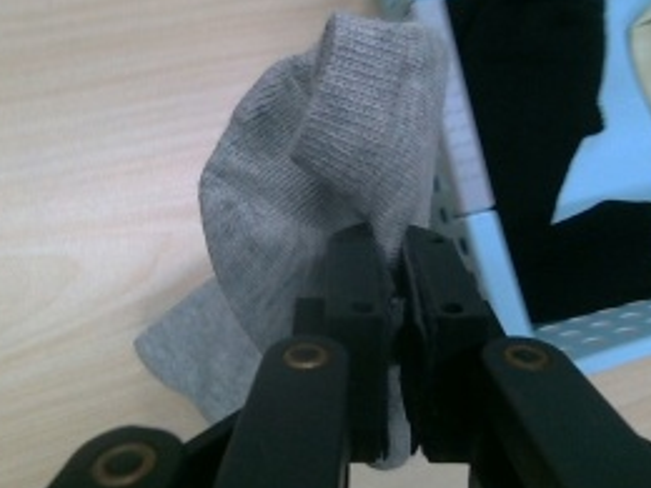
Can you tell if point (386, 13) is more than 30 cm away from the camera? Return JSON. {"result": false}
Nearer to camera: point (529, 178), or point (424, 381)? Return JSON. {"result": "point (424, 381)"}
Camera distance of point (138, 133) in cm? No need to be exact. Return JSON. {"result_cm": 25}
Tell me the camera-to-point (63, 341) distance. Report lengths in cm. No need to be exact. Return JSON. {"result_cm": 24}
